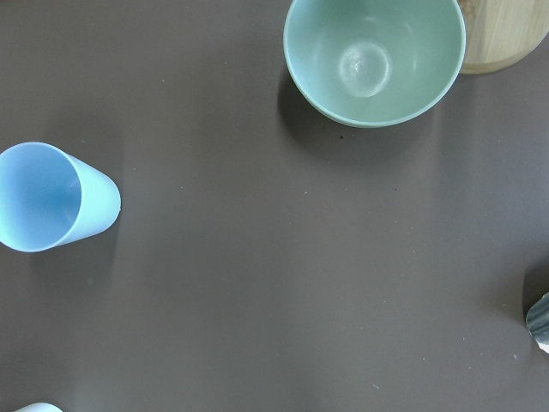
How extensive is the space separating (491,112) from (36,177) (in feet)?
1.264

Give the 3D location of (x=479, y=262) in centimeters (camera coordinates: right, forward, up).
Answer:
(17.4, 33.7, -4.9)

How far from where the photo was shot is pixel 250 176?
35.3cm

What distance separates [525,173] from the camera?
33.9 centimetres

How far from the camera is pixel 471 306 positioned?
1.101 ft

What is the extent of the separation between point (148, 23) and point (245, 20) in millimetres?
90

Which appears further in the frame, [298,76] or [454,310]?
[454,310]

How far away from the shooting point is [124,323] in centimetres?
35.2

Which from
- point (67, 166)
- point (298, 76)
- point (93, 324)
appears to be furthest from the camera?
point (93, 324)

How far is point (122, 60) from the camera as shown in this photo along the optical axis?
1.199 feet

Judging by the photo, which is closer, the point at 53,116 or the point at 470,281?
the point at 470,281

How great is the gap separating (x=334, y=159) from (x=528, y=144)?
6.56 inches

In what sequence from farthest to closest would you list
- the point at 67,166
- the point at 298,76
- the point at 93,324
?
the point at 93,324 > the point at 67,166 > the point at 298,76

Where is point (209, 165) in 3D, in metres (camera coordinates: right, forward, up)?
(-0.059, 0.355, 0.035)

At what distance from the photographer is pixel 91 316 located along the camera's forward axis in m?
0.354

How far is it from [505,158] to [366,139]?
0.119m

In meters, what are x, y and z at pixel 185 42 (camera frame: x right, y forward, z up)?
(-0.082, 0.363, 0.148)

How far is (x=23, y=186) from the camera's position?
313mm

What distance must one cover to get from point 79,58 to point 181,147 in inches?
5.07

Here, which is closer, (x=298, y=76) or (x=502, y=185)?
(x=298, y=76)

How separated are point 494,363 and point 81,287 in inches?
14.30

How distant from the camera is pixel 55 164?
31.8cm

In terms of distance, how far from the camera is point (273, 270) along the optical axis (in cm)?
34.7
